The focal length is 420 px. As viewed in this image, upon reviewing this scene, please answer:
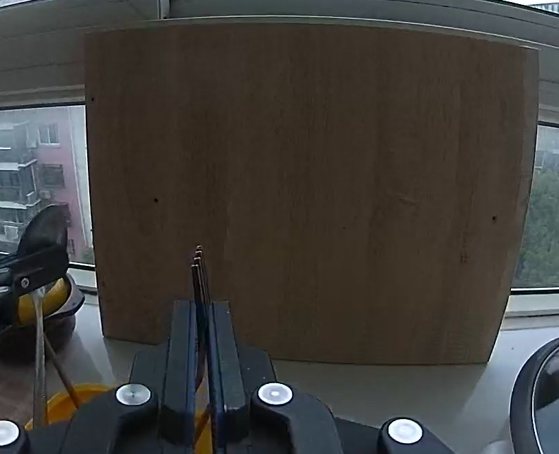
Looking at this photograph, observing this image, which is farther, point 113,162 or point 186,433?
point 113,162

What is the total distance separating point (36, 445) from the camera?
6.3 centimetres

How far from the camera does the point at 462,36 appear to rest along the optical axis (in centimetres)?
41.7

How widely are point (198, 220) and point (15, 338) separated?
0.920 ft

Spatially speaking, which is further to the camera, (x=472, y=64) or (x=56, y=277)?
(x=472, y=64)

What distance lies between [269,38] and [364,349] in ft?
1.308

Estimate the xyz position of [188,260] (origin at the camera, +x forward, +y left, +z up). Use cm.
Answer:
(50.9, 11.1, -4.2)

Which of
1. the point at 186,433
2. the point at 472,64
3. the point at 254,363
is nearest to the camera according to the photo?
the point at 186,433

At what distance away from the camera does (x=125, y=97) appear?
45.0 cm

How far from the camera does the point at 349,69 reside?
1.419ft

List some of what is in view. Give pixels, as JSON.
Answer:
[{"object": "metal fork", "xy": [198, 282]}]

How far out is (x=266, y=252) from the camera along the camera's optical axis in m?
0.499

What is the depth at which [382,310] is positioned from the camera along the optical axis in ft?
1.691

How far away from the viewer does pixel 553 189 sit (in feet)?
1.911

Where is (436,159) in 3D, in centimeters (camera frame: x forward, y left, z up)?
(45.7, -18.2, 7.4)

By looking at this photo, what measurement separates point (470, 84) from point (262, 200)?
0.915ft

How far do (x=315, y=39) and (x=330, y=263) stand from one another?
25.5cm

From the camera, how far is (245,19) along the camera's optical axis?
0.425 meters
